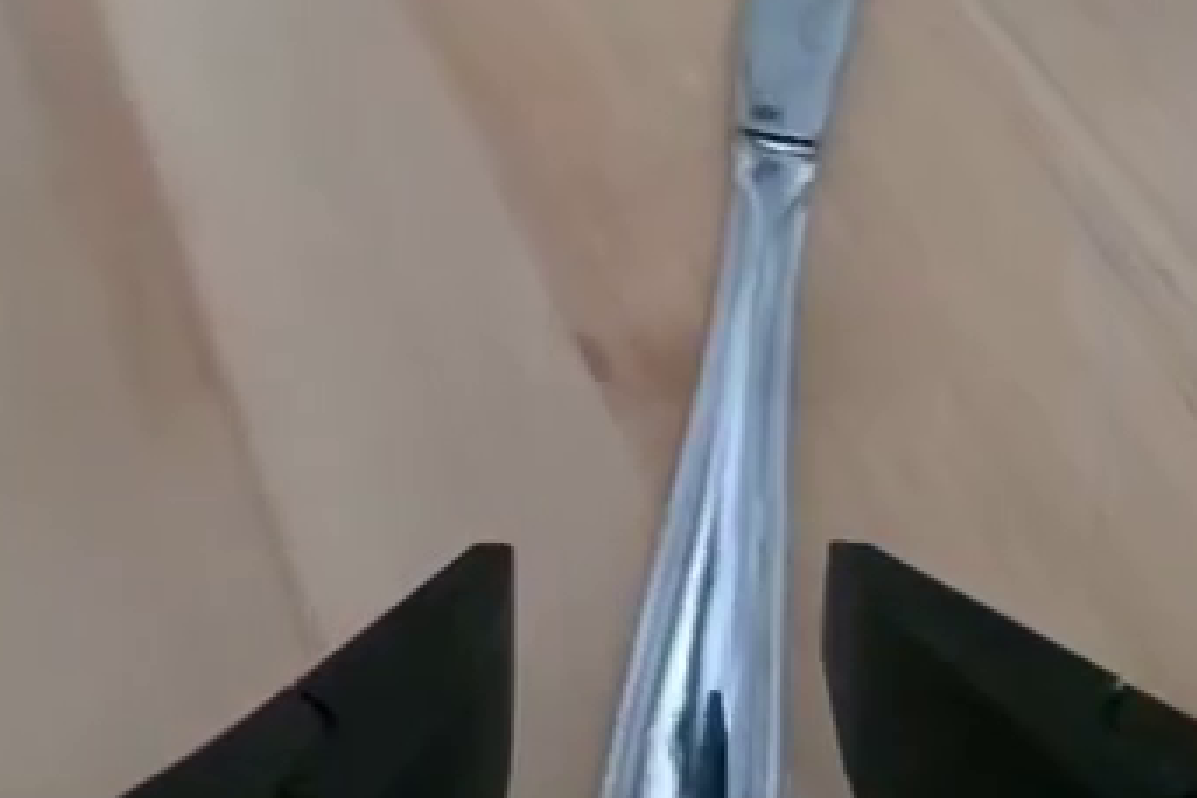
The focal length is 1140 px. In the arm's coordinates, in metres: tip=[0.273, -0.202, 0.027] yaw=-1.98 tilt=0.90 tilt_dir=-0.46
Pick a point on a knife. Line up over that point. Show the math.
Knife: pixel (691, 778)
Spot straight below the gripper: (643, 697)
Error right in the image ≈ 0.005 m
Error up in the image ≈ -0.009 m
Image right, in the arm's axes = (cos(yaw), sin(yaw)) = (cos(-1.98), sin(-1.98)) = (-0.398, -0.917)
Image up, in the arm's axes = (-sin(yaw), cos(yaw)) = (0.917, -0.398)
Move = error right × image right + error up × image up = 0.005 × (-0.398, -0.917) + (-0.009) × (0.917, -0.398) = (-0.010, -0.001) m
Goal = tip + move = (0.273, -0.202) + (-0.010, -0.001) = (0.263, -0.203) m
Length of the move = √((-0.010)² + (-0.001)²) = 0.010 m
Lined up already (within 0.02 m)? 0.010 < 0.02, so yes
